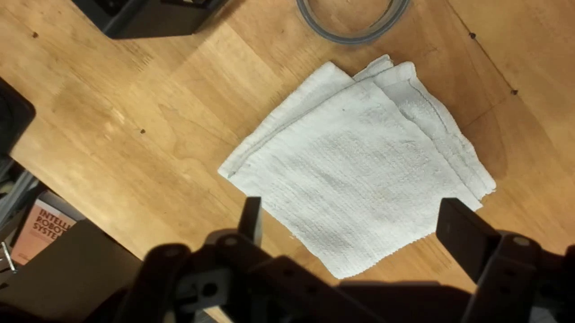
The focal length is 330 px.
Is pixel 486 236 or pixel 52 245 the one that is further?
pixel 52 245

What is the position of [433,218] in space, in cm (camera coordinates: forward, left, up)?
(35.8, -15.7, -6.0)

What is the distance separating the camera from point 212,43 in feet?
1.056

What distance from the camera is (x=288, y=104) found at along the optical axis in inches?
13.03

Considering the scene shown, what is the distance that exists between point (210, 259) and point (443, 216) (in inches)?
4.30

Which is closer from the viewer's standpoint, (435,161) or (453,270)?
(435,161)

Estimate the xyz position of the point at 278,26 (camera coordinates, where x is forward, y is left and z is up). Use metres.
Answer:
(0.309, 0.009, 0.129)

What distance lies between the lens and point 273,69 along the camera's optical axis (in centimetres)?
32.6

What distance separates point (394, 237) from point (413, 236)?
20mm

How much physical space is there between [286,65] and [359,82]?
0.073 m

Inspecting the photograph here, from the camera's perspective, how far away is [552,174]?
0.338 metres

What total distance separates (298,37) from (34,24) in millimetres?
266

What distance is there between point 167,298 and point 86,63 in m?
0.343

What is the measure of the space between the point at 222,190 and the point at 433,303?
1.053 ft

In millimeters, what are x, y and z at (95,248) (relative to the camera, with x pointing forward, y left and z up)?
(827, 485, -215)

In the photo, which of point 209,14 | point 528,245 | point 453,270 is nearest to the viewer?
point 528,245

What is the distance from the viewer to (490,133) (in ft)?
1.077

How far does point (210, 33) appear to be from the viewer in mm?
319

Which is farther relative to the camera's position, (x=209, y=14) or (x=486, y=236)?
(x=209, y=14)

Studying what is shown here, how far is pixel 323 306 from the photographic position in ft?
0.254

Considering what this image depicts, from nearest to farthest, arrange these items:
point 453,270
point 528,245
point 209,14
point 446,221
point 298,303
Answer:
point 298,303, point 528,245, point 446,221, point 209,14, point 453,270

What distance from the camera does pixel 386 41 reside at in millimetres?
305

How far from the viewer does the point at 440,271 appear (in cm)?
40.0
